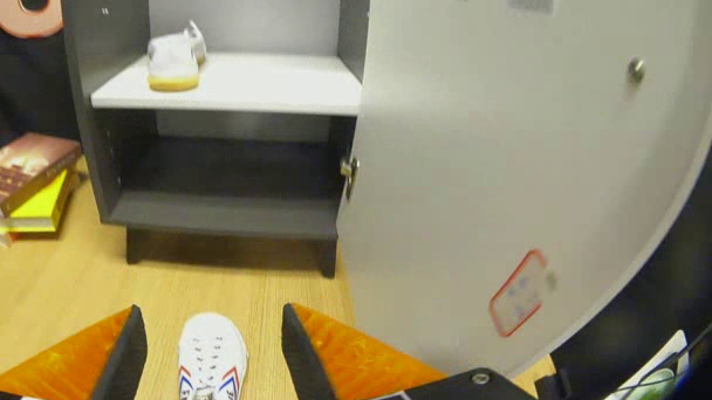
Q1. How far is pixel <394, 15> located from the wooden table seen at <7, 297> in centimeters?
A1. 63.5 cm

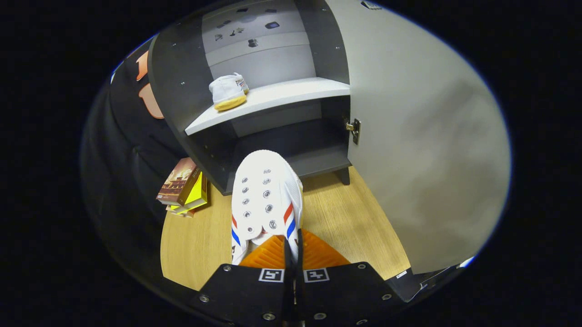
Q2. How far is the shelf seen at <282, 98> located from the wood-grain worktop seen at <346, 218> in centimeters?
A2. 34.0 cm

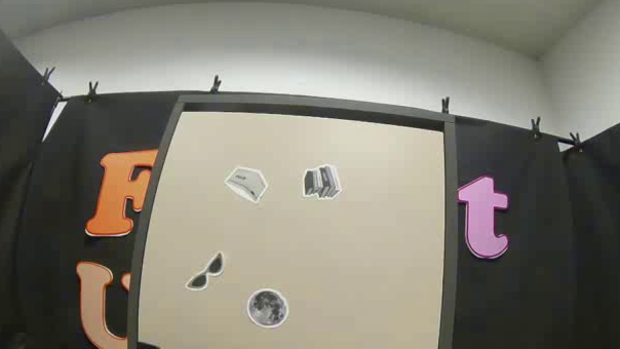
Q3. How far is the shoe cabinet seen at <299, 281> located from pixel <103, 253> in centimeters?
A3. 77.2 cm

